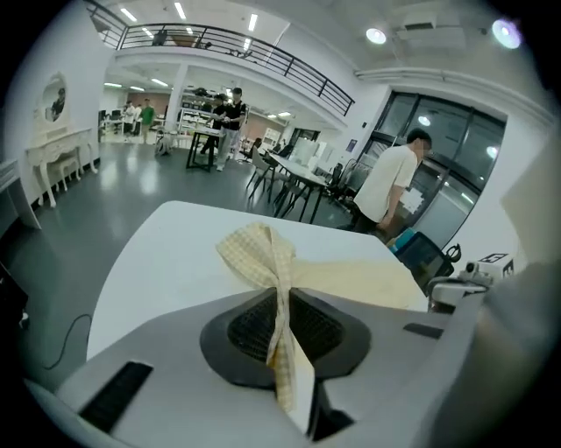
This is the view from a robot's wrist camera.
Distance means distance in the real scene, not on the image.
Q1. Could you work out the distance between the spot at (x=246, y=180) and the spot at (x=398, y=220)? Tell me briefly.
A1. 12.7 feet or so.

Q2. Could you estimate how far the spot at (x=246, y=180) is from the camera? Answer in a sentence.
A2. That's 9.2 feet.

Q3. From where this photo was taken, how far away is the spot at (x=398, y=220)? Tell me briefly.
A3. 9.1 feet from the camera.

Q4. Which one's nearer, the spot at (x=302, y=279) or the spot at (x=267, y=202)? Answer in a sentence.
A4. The closer one is the spot at (x=302, y=279).

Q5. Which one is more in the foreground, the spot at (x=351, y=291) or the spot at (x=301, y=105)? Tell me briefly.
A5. The spot at (x=351, y=291), I think.

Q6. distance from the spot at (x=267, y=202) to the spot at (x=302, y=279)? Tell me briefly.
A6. Estimated: 6.8 feet.

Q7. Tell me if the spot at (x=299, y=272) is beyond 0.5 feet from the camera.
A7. yes

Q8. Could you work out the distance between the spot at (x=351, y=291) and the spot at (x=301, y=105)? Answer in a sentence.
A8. I'd say 16.9 feet.

